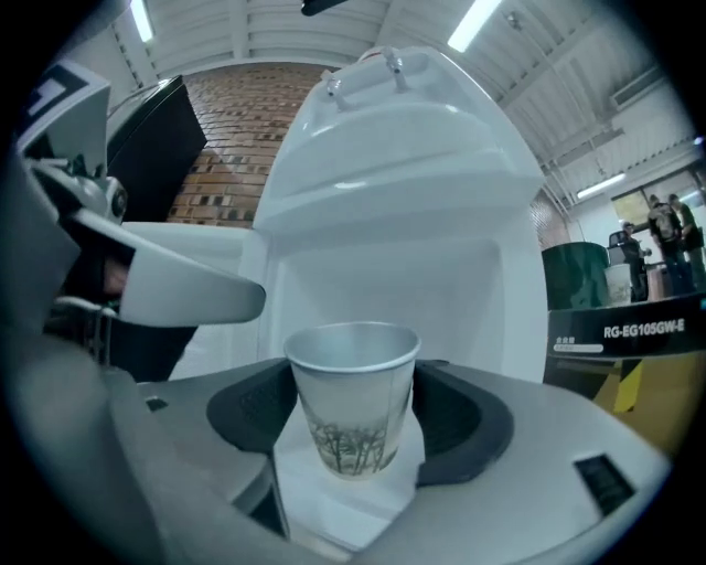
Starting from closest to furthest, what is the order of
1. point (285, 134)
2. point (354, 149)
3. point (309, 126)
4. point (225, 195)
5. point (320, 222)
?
point (354, 149), point (320, 222), point (309, 126), point (225, 195), point (285, 134)

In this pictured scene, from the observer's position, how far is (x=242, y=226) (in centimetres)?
54.2

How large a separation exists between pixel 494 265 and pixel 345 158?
0.476 feet

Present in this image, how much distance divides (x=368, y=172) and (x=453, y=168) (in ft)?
0.200

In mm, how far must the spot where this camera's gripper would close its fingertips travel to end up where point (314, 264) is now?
104

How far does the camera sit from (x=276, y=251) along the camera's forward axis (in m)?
0.192

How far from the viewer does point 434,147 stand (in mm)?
91

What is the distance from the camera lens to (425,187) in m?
0.105

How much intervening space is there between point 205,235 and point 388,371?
25.0 centimetres

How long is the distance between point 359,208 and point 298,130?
21.0 centimetres

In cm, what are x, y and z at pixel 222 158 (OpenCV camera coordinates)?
(-61.2, -55.9, 55.0)

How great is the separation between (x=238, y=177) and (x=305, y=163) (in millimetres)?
695

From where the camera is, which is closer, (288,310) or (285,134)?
(288,310)

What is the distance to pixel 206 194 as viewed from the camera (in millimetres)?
517

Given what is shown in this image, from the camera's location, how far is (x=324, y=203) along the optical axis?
138 millimetres

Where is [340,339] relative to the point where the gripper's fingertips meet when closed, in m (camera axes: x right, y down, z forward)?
(-0.001, -0.015, -0.006)

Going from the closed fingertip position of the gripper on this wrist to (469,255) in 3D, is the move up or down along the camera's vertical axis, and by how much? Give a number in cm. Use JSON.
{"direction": "up", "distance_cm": 7.1}

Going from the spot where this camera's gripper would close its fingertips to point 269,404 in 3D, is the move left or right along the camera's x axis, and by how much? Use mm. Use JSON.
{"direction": "left", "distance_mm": 30}

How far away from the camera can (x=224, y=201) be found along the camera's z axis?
0.535 m

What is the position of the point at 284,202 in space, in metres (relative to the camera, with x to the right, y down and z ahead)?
(-0.071, -0.078, 0.155)

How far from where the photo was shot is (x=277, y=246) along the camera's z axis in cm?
19.3

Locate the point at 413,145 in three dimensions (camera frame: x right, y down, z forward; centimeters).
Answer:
(4.2, -9.5, 9.6)

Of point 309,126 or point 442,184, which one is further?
point 309,126

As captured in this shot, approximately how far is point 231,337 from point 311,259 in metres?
0.134

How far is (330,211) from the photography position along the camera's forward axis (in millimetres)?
146

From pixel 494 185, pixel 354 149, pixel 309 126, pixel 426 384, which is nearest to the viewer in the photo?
pixel 426 384

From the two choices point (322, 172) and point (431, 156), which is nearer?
point (431, 156)
